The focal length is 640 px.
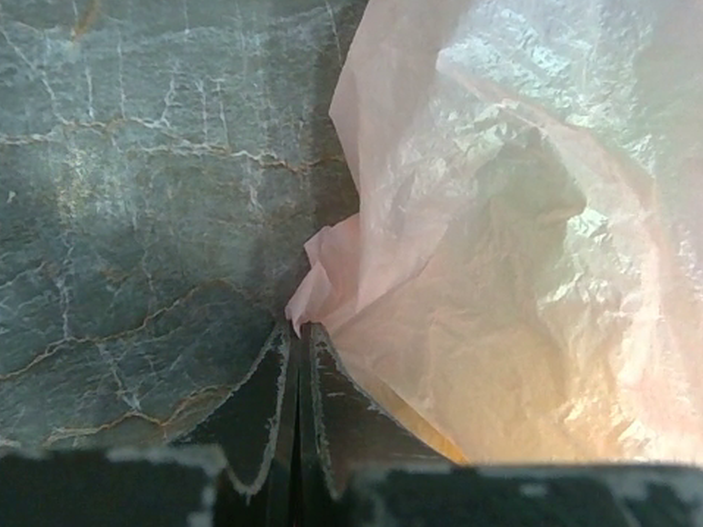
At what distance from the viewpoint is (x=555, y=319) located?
0.179 m

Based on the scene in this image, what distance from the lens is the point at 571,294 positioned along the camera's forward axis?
0.590 feet

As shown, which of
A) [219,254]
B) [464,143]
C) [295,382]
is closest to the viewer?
[295,382]

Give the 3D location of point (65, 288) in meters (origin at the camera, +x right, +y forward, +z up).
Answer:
(-0.053, 0.114, -0.005)

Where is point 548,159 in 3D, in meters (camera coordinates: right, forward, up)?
(0.053, 0.178, 0.029)

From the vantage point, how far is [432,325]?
16.7 cm

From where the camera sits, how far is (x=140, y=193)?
4.67 inches

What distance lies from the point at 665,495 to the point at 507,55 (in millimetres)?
150

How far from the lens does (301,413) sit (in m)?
0.095

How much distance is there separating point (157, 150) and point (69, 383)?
0.048 meters

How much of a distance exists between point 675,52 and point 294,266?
0.484 ft

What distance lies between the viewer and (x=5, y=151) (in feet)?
0.332

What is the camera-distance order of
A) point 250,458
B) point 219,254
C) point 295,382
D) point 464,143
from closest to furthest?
point 250,458 → point 295,382 → point 219,254 → point 464,143

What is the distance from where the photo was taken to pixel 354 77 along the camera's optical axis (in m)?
0.144

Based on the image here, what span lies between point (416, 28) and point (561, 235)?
0.228ft

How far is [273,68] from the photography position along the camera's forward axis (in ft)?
0.427

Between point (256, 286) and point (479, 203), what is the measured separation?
6.3cm

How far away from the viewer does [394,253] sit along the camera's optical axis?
15.8 centimetres

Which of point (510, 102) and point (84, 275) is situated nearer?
point (84, 275)

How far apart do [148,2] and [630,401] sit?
0.544 feet

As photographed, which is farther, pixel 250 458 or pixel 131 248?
pixel 131 248

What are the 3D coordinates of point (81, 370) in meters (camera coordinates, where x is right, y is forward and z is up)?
(-0.053, 0.120, -0.021)

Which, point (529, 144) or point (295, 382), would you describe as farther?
point (529, 144)
